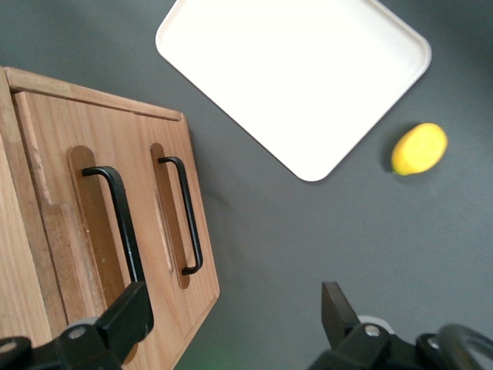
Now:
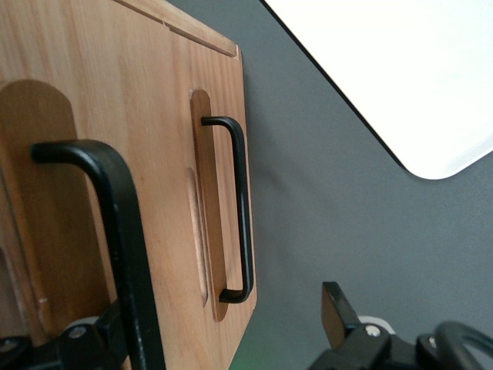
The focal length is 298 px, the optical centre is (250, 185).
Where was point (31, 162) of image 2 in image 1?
[81, 175]
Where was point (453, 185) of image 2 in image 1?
[328, 183]
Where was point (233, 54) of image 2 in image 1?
[179, 119]
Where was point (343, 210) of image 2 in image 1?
[266, 211]
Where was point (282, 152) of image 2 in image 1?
[220, 178]
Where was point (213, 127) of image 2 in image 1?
[166, 164]
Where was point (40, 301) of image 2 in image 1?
[87, 231]
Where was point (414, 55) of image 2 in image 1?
[287, 108]
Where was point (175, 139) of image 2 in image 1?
[142, 171]
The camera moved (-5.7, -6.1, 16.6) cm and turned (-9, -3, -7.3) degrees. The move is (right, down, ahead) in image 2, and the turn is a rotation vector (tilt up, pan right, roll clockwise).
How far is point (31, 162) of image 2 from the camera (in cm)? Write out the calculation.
In image 1: (81, 175)
Lens distortion: small
Corrected for the turn = (81, 175) rotated by (9, 3, 7.3) degrees = (103, 108)
Disparity in x = 103 - 31 = 72 px
Pixels from centre = 103 - 250 = -147 px
Depth = (focal length * move right - pixels from centre * move ahead) / disparity = (298 * (-5.7) - (-147) * 16.6) / 72 = (-1698.6 - (-2440.2)) / 72 = 741.6 / 72 = 10.3 cm
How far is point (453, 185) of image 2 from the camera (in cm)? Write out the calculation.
In image 1: (328, 183)
Lens distortion: small
Corrected for the turn = (328, 183) rotated by (9, 3, 7.3) degrees = (349, 147)
Disparity in x = 349 - 453 = -104 px
Pixels from centre = 349 - 250 = 99 px
Depth = (focal length * move right - pixels from centre * move ahead) / disparity = (298 * (-5.7) - 99 * 16.6) / (-104) = (-1698.6 - 1643.4) / (-104) = -3342 / (-104) = 32.1 cm
